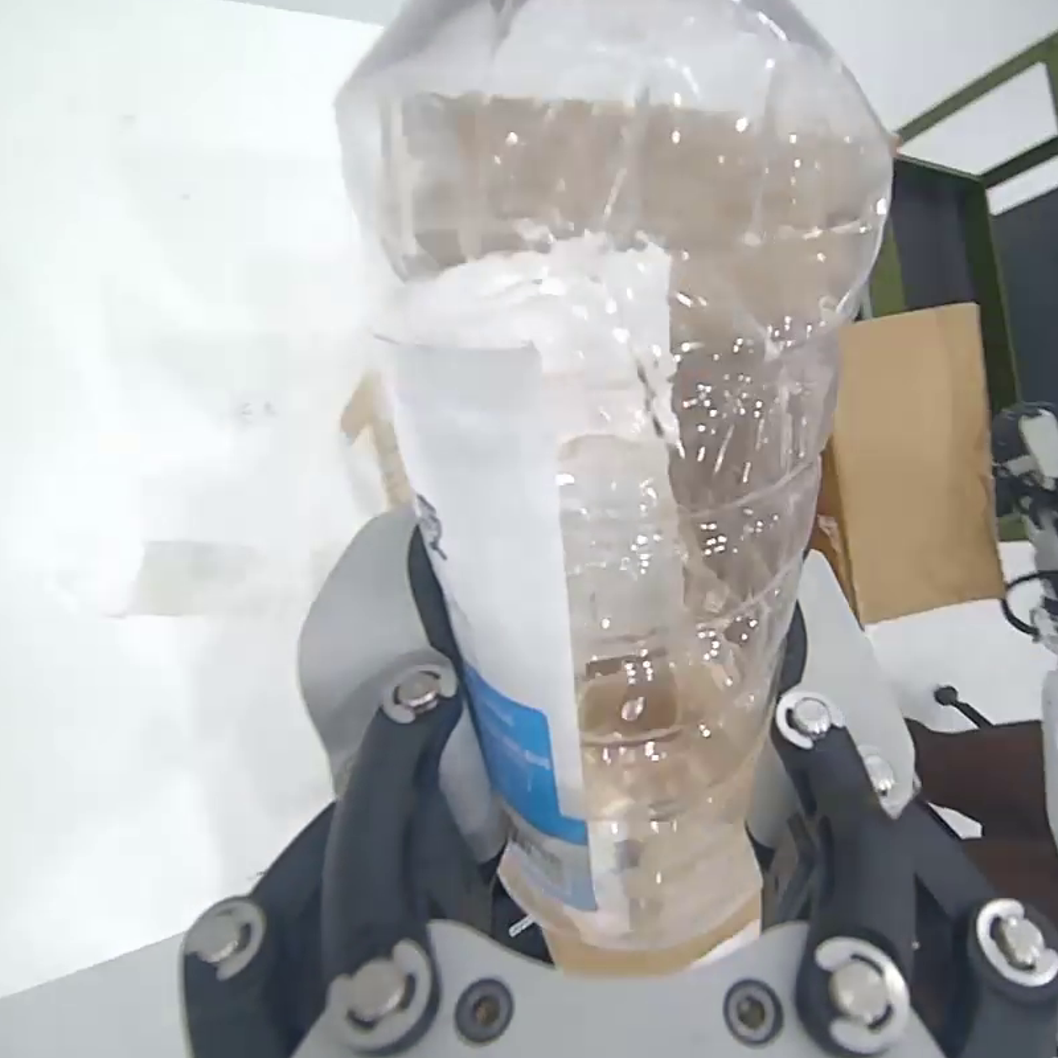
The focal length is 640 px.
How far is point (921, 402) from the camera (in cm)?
47.5
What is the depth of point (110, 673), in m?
0.362
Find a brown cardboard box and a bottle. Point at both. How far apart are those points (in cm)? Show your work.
Brown cardboard box: pixel (903, 528), depth ≈ 48.6 cm
Bottle: pixel (622, 183), depth ≈ 6.0 cm
Offset in the image plane ≈ 21.6 cm
Depth offset = 48.6 - 6.0 = 42.6 cm
Total distance = sqrt(offset in the image plane^2 + depth offset^2) = sqrt(21.6^2 + 42.6^2) = 47.8 cm
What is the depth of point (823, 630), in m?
0.107
